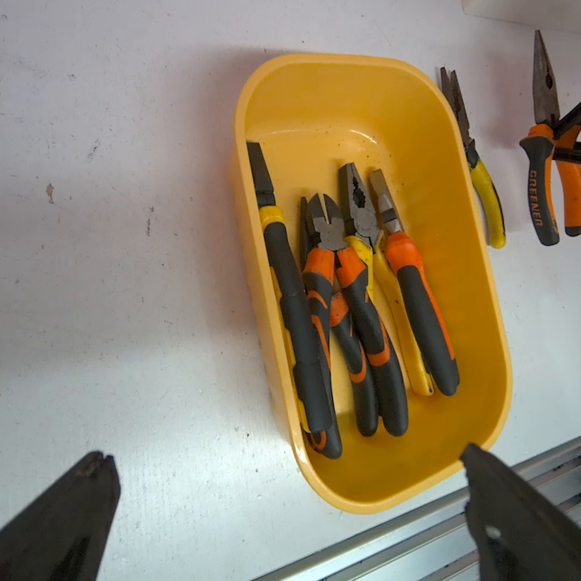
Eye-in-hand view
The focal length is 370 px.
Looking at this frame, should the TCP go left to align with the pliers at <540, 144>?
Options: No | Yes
No

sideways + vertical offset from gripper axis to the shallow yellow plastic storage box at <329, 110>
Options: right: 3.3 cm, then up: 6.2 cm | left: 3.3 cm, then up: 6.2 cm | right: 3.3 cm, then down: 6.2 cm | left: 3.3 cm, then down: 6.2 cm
right: 3.3 cm, then up: 6.2 cm

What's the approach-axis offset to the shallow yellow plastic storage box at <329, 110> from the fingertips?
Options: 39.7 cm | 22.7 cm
22.7 cm

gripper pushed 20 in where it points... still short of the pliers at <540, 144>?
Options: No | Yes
No

